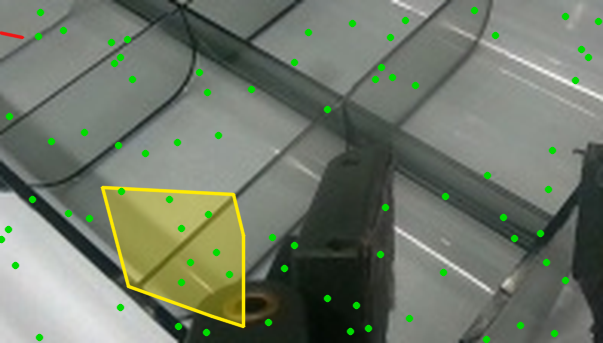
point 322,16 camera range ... 0.21 metres.
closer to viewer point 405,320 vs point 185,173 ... Point 405,320.
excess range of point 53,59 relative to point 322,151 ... 0.06 metres.
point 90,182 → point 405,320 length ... 0.09 metres.
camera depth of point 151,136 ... 0.19 metres.
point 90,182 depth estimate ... 0.18 metres.
